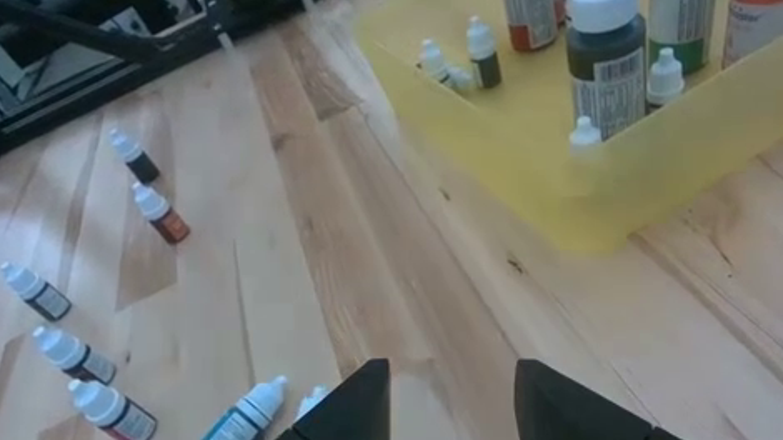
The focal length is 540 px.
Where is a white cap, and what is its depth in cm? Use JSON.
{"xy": [602, 10], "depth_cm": 23.7}
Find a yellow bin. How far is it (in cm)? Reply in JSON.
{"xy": [590, 197], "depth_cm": 23.0}
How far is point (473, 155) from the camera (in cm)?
30.4
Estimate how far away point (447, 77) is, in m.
0.370
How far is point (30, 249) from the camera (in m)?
0.460
